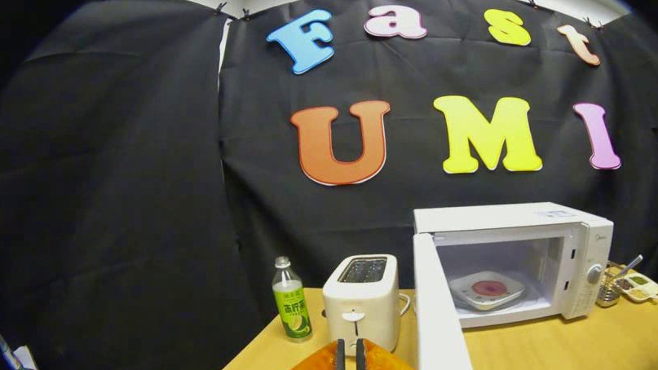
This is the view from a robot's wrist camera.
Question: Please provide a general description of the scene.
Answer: A wooden-toned table holds several items, including a white toaster, a bottle with a green label, and a white microwave with its door open. Behind the table hangs a black cloth decorated with large, colorful letters. The tips of a dark gripper are visible at the bottom edge, in front of an orange object.

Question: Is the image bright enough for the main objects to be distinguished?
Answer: Yes, the lighting is adequate and the main objects can be distinguished clearly.

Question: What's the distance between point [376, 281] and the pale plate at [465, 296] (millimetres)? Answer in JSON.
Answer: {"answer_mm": 229}

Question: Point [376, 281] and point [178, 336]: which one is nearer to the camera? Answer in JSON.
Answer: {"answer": "point [376, 281]"}

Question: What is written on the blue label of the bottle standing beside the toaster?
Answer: The label on the bottle is green rather than blue, and it bears Chinese characters.

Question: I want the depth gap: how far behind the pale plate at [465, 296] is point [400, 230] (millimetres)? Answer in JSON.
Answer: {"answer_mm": 292}

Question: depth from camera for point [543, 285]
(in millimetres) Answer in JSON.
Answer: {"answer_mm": 379}

